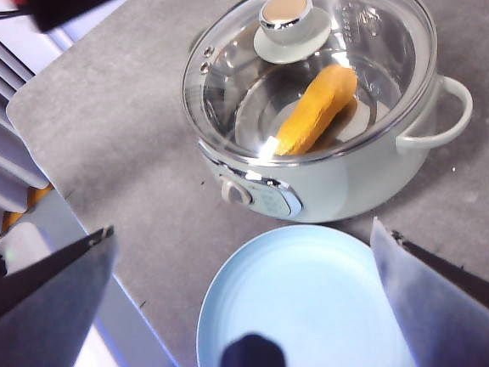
Follow the gripper's pointing line: does it get within 4 cm of the lid at (254, 63)? Answer: yes
Along the gripper's forward direction, how far do the fingertips have left to the lid at (254, 63), in centimeters? Round it. Answer: 35
In this wrist-cam shot, is the plate at (300, 286) on the left or the right side of the fingers? Answer: right
Depth to the plate at (300, 286), please. Answer in centimeters. Round it. Answer: 9
